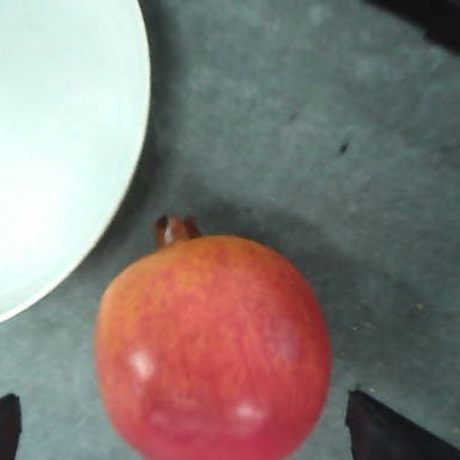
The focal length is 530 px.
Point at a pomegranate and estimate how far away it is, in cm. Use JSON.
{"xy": [214, 354], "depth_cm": 14.5}
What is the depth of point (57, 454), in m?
0.230
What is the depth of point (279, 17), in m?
0.220
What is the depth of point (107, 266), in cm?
23.1
